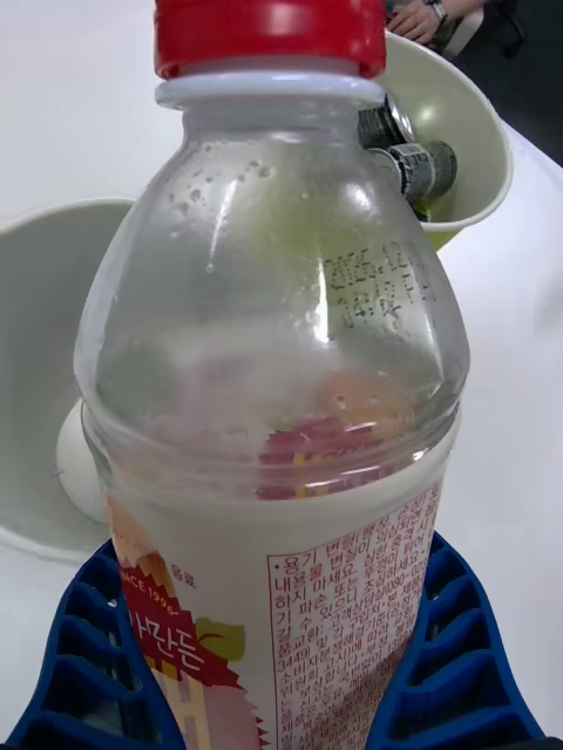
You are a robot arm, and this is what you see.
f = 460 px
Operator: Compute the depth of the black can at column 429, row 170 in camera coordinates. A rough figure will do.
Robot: It's roughly 0.39 m from the lens.
